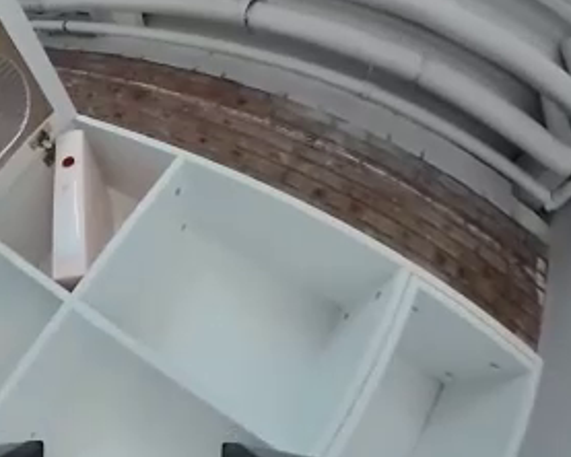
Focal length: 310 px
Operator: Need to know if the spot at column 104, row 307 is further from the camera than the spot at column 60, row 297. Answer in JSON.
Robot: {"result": true}
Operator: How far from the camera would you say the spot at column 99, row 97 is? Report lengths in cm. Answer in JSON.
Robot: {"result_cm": 100.7}
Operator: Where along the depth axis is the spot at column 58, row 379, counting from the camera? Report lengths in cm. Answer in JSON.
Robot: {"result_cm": 38.9}
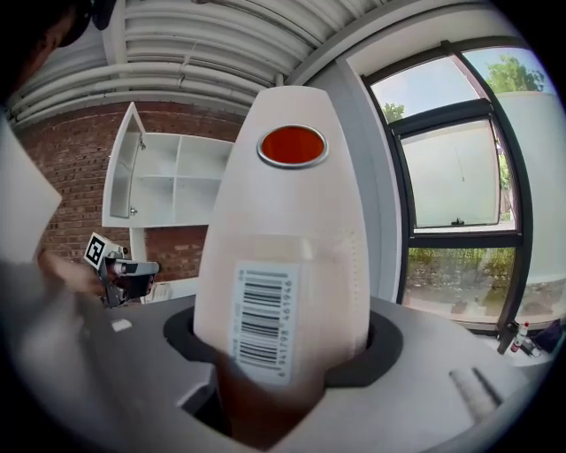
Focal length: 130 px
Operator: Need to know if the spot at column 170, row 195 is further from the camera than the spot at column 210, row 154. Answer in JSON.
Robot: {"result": false}
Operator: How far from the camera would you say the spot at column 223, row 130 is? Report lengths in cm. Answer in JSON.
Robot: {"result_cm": 116.8}
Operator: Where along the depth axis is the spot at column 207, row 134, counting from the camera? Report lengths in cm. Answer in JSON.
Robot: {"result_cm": 107.4}
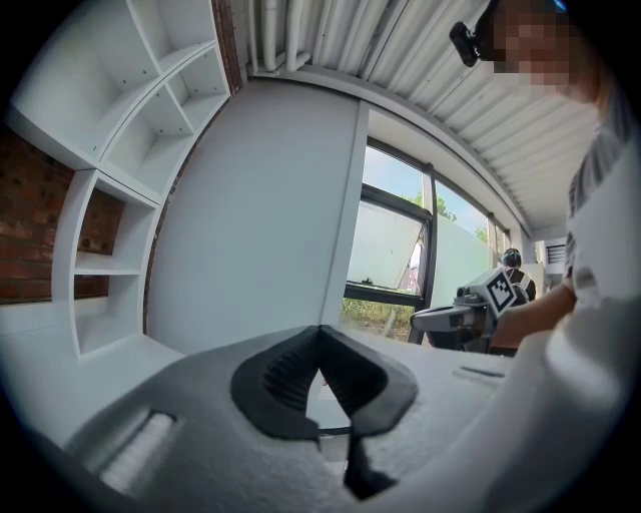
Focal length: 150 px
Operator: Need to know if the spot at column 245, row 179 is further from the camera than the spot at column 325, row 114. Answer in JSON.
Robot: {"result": false}
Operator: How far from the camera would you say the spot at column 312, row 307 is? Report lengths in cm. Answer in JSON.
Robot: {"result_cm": 78.1}
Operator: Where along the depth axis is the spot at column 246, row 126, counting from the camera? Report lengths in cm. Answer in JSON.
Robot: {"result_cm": 79.0}
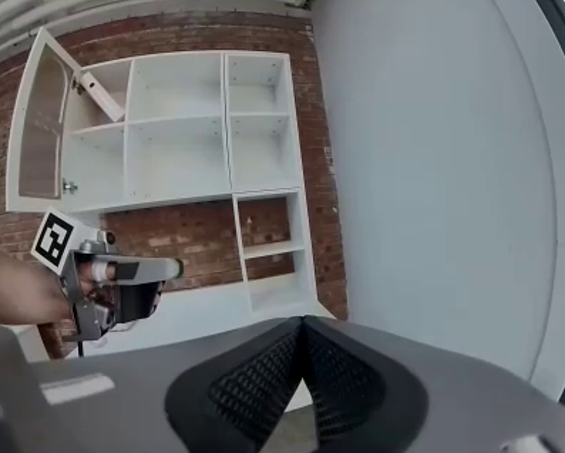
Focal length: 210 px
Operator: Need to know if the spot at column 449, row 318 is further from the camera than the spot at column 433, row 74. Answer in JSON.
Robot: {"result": true}
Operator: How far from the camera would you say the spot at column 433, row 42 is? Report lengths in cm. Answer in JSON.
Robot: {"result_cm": 43.0}
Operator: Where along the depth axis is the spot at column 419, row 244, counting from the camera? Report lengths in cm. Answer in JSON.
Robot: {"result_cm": 68.9}
